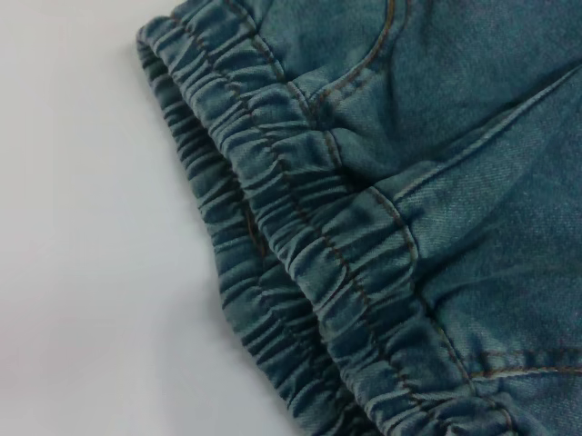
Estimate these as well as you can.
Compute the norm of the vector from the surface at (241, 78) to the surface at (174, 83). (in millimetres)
distance from the surface at (241, 78) to the surface at (174, 83) is roughly 31 millimetres
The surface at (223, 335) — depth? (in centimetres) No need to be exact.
From where the picture was taken, the surface at (223, 335) is about 23 centimetres away.
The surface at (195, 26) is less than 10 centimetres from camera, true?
no
